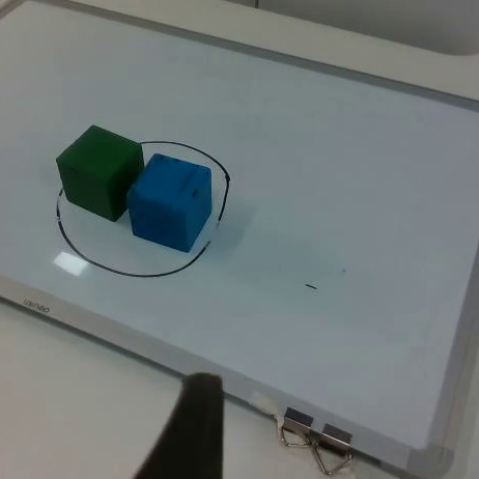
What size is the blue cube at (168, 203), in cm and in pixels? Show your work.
Real size ≈ 6.8 cm
Opposite edges: (156, 243), (183, 160)
Apparent size = √((183 − 156)² + (243 − 160)²) = 87 px
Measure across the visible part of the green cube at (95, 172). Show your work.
Real size ≈ 6.5 cm
Opposite edges: (82, 206), (112, 133)
Apparent size = √((112 − 82)² + (206 − 133)²) = 79 px
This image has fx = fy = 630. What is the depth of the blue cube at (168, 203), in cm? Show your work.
Distance from the camera = focal length × real size ÷ apparent size = 630 × 6.8 ÷ 87 = 49.2 cm
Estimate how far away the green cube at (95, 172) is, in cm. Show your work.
Distance from the camera = focal length × real size ÷ apparent size = 630 × 6.5 ÷ 79 = 51.8 cm
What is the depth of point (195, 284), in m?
0.476
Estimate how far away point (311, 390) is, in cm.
41.6
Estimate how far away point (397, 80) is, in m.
0.651
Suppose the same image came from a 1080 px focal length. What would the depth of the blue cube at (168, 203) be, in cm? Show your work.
Distance from the camera = focal length × real size ÷ apparent size = 1080 × 6.8 ÷ 87 = 84.4 cm
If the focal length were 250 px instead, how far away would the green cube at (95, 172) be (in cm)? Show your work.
Distance from the camera = focal length × real size ÷ apparent size = 250 × 6.5 ÷ 79 = 20.6 cm
